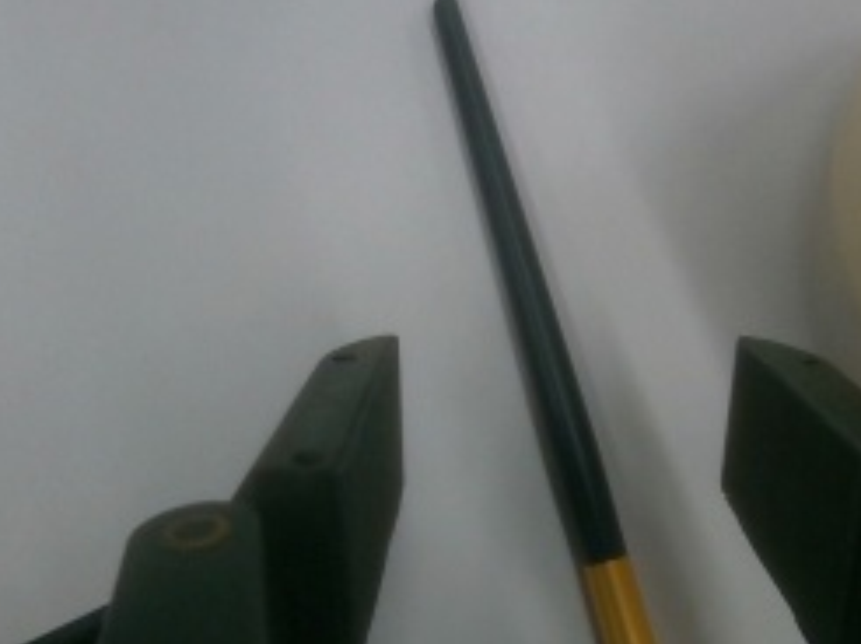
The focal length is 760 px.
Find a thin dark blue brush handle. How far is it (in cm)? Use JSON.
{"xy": [565, 432], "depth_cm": 12.7}
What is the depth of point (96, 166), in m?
0.14
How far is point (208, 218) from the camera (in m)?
0.14
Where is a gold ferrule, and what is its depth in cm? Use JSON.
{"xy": [607, 579], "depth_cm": 12.0}
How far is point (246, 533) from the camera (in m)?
0.07
